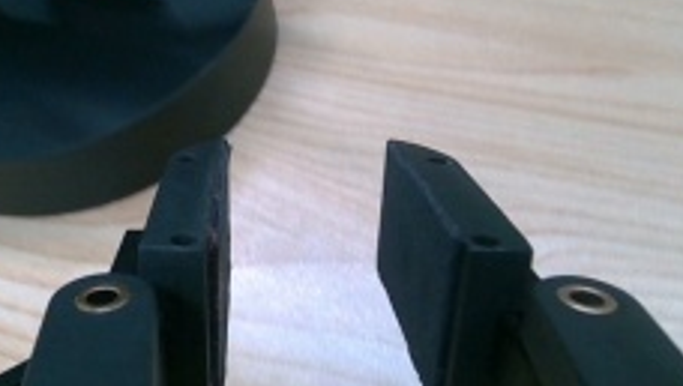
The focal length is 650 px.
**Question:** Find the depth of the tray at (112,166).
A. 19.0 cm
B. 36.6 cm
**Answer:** A. 19.0 cm

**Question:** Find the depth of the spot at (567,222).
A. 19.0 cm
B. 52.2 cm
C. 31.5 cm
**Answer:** A. 19.0 cm

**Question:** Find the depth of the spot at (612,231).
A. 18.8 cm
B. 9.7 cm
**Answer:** A. 18.8 cm

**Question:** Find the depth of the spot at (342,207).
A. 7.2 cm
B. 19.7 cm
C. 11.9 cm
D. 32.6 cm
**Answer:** B. 19.7 cm

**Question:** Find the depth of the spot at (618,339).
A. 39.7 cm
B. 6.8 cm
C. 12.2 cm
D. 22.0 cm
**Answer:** B. 6.8 cm

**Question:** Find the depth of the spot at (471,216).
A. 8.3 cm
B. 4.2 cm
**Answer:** A. 8.3 cm

